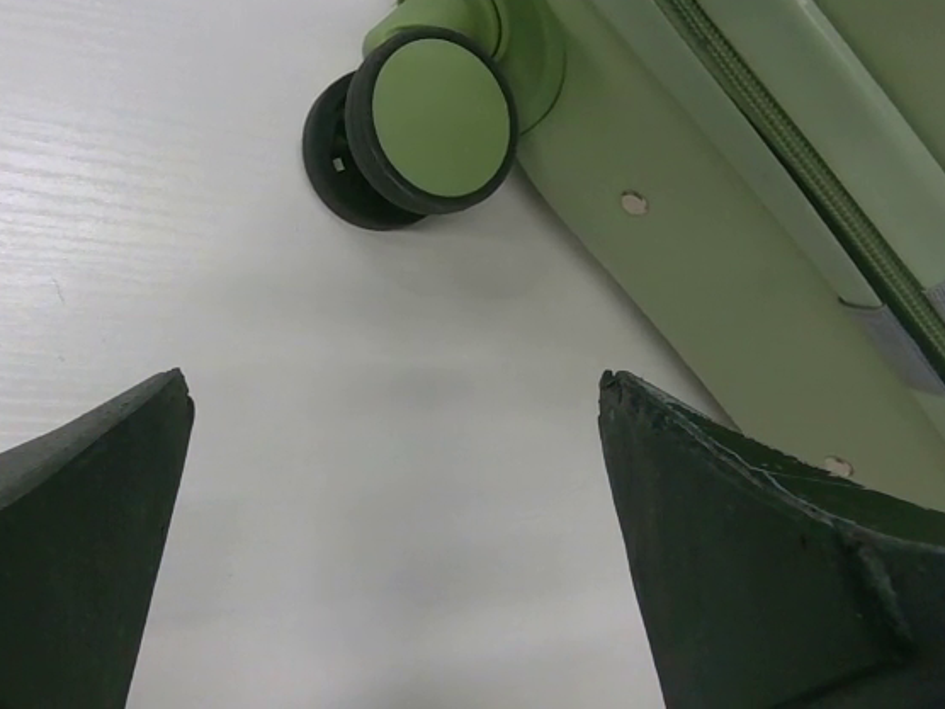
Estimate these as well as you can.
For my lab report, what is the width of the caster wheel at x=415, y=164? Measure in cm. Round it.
7 cm

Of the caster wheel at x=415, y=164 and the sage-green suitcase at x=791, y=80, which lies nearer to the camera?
the sage-green suitcase

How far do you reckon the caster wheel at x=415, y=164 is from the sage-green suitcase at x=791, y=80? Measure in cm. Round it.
9 cm

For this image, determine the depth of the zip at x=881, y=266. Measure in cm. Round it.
18 cm

